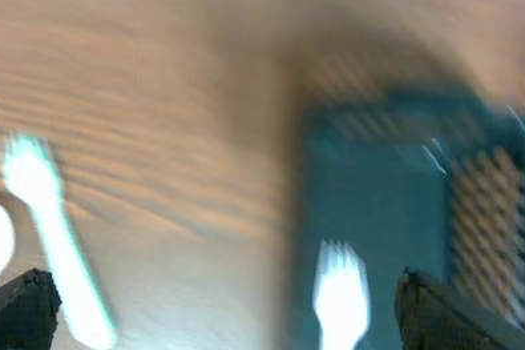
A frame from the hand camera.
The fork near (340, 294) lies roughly twenty-three centimetres from the fingertips.
